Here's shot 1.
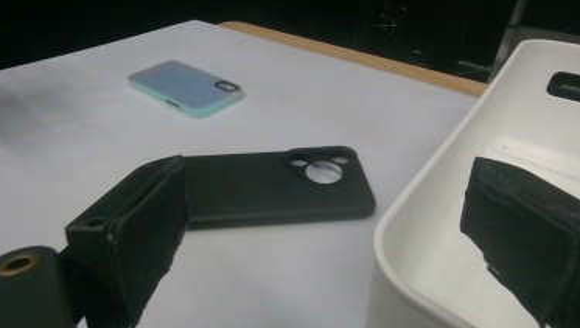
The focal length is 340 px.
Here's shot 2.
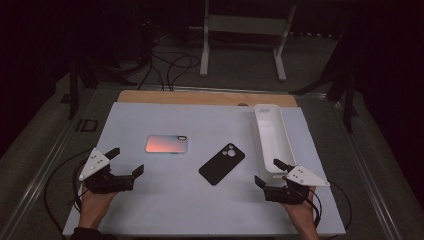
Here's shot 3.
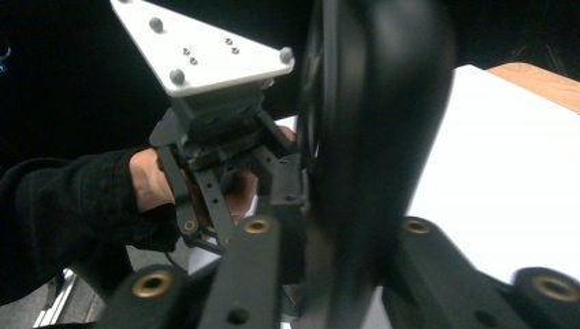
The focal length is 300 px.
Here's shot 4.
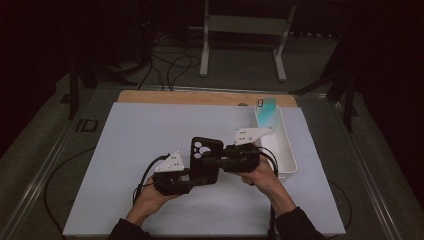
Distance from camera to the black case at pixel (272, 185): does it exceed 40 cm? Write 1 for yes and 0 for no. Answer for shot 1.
0
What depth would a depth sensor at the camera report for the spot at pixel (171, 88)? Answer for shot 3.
~13.8 cm.
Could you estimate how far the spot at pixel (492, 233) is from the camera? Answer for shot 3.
~27.1 cm.
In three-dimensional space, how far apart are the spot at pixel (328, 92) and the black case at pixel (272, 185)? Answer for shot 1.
~18.7 cm.
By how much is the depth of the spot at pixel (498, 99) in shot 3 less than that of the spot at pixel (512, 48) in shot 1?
101.1 cm.
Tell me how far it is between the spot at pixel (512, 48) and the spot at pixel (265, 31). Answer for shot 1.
~129.8 cm.
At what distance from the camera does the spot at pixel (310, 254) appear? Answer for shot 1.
~22.0 cm.
